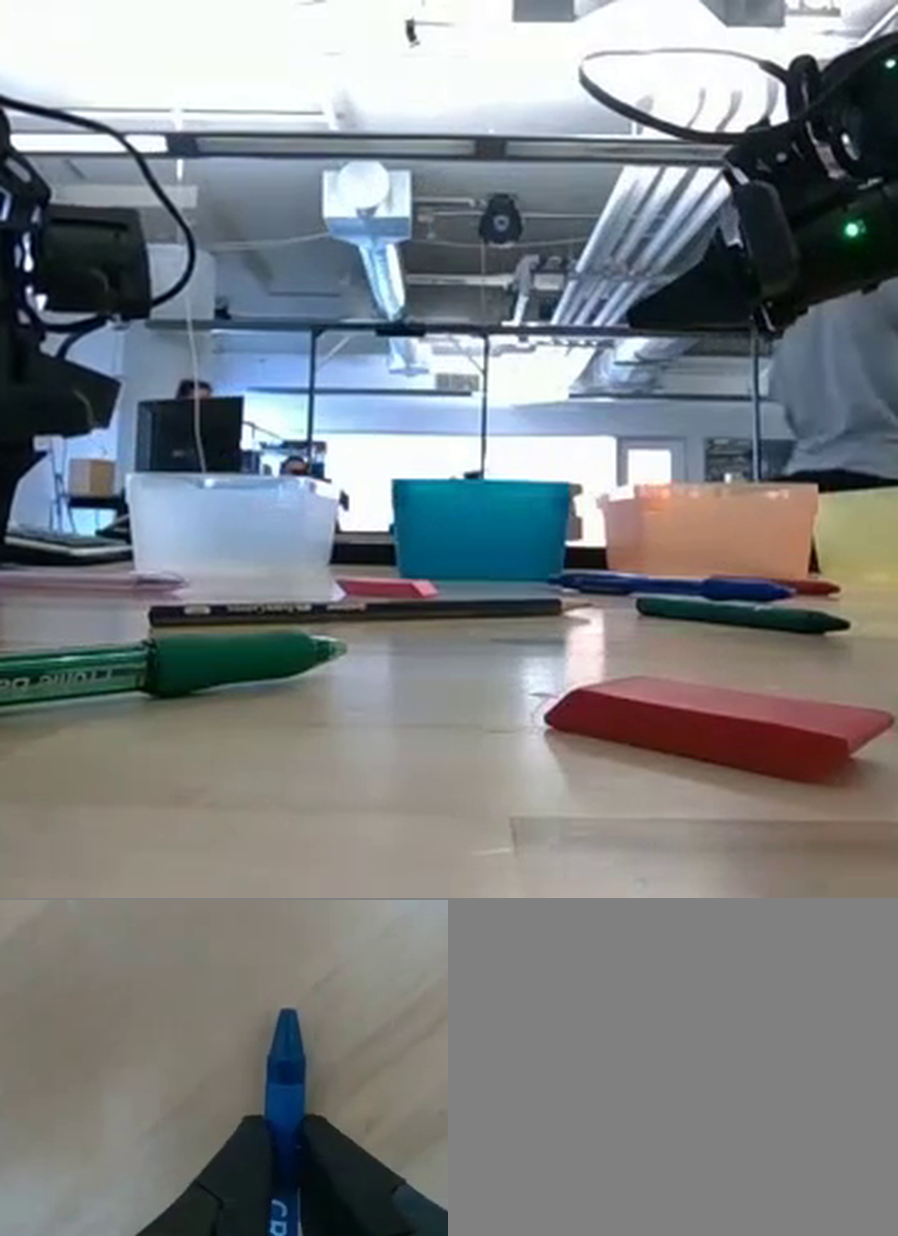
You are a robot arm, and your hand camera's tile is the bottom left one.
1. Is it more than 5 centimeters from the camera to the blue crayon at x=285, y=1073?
Yep.
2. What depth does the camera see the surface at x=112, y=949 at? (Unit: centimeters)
Approx. 10.8 centimeters.
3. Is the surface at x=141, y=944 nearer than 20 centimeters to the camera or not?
Yep.
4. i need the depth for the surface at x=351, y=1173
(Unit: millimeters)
Approx. 77 millimeters.
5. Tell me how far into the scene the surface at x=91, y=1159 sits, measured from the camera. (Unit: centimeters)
Approx. 12.1 centimeters.
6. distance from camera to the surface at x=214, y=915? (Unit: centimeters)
Approx. 10.6 centimeters.
